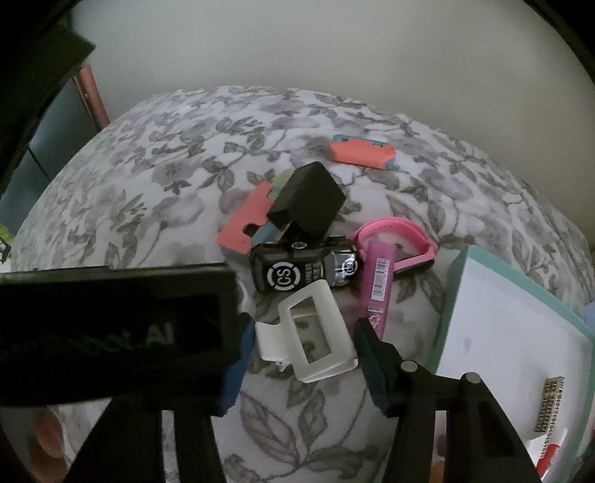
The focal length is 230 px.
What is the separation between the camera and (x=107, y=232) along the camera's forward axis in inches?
7.72

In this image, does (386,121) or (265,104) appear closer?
(386,121)

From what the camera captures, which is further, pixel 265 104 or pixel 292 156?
pixel 265 104

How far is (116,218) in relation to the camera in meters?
0.20

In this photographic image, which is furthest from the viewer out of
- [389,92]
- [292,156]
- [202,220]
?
[389,92]

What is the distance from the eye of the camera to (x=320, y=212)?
0.530ft

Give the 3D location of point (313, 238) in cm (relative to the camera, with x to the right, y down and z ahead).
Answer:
(0.8, -1.6, 15.7)

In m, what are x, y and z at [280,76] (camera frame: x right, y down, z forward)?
(-0.045, -0.393, 0.366)

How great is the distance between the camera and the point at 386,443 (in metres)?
0.11

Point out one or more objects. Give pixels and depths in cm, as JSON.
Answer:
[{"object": "pink strap", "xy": [402, 242], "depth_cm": 17.6}, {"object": "pink tube", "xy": [379, 282], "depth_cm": 13.7}, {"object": "coral foam block", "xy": [247, 219], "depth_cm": 16.8}, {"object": "black plug adapter", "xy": [308, 202], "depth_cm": 15.4}, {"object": "teal-rimmed box", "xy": [457, 282], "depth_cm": 12.9}, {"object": "black toy car", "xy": [305, 268], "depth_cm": 13.5}]

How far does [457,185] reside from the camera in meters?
0.21

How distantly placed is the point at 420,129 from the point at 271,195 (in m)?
0.27

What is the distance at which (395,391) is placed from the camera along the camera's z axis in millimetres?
65

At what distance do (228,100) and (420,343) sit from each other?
1.584 feet

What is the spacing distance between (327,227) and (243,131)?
0.21m

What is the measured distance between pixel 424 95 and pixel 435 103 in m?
0.02

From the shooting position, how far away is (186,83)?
0.45 m

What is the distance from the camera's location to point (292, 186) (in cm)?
15.9
